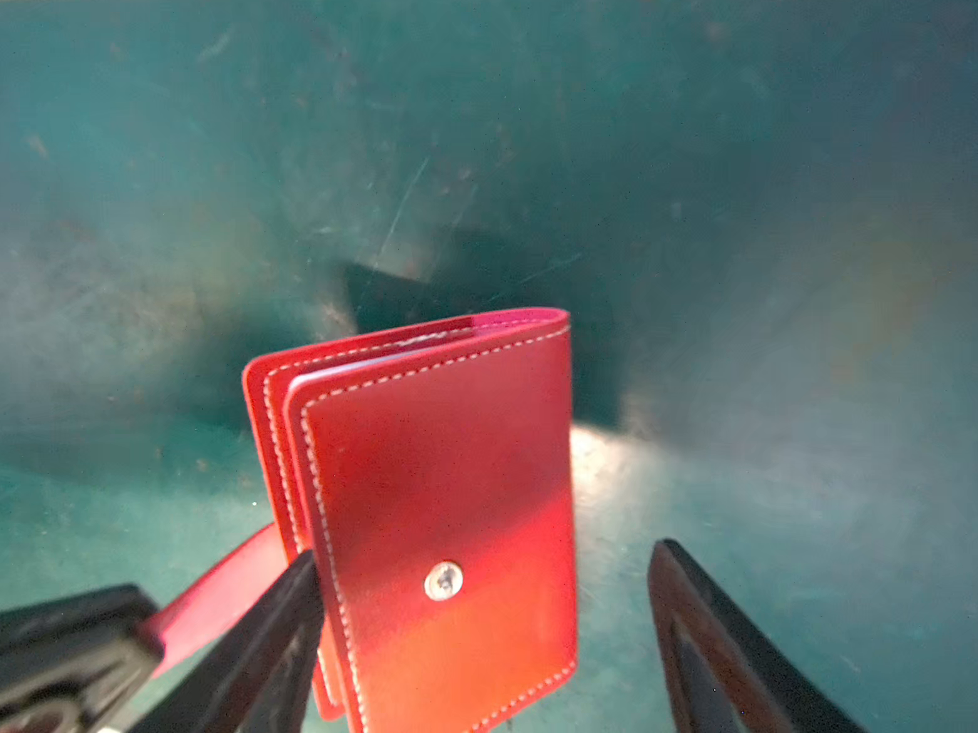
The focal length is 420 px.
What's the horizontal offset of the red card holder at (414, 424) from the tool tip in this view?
Left 13 millimetres

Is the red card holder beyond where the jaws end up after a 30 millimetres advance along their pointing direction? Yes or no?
No

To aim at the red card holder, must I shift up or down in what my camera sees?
Up

